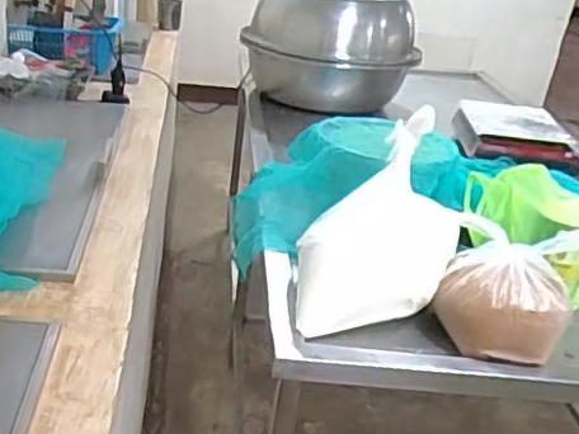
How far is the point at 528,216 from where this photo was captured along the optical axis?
54.52 inches

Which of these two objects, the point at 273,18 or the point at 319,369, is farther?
the point at 273,18

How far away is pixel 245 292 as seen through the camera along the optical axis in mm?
2313

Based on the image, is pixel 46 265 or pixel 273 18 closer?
pixel 46 265

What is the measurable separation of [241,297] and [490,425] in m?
0.899

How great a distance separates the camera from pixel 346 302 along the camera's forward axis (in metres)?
1.206

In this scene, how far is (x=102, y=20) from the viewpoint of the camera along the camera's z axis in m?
2.512

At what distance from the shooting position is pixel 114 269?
1.394 metres

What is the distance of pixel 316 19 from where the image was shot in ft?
7.881

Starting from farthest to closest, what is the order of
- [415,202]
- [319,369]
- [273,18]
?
1. [273,18]
2. [415,202]
3. [319,369]

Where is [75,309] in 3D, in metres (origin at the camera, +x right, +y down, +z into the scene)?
(-0.381, 0.163, 1.238)

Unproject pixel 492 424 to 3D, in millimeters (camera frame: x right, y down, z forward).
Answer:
(644, 671, 2360)

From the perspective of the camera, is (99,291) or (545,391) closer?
(545,391)

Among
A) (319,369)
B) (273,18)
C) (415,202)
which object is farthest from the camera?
(273,18)

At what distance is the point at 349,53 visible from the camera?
2.380 meters

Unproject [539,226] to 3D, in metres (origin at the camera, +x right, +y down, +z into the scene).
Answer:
(0.445, 0.021, 1.372)

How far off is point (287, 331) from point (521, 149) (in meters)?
1.149

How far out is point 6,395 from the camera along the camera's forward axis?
98.9 cm

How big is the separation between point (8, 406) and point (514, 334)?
78.3 centimetres

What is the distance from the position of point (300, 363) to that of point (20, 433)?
43.6 centimetres

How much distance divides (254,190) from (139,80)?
1.133 meters

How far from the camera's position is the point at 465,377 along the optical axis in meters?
1.187

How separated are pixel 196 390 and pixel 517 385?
125.6 cm
